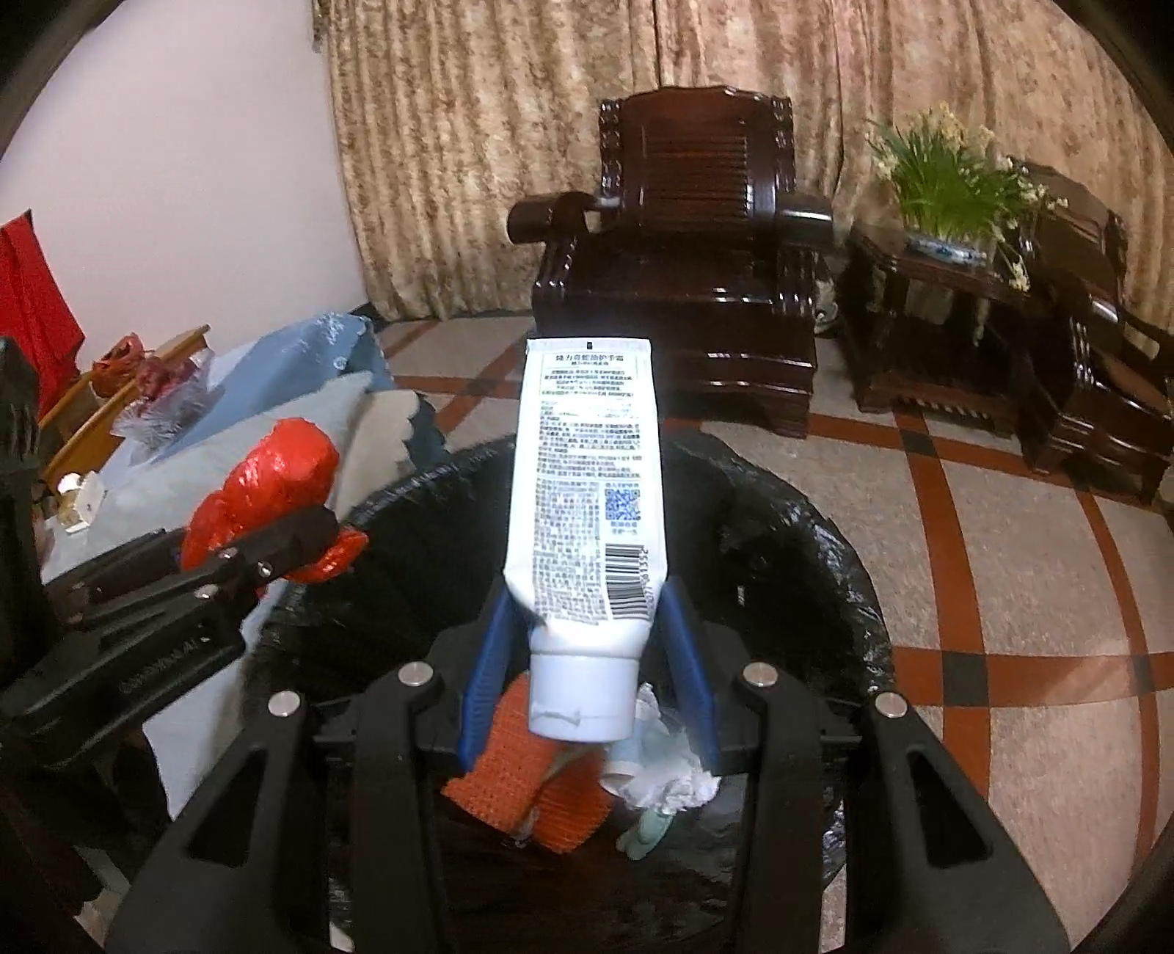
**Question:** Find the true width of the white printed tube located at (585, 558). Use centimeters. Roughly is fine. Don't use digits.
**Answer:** four centimetres

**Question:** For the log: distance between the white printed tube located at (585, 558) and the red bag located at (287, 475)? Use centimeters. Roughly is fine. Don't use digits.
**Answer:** ten centimetres

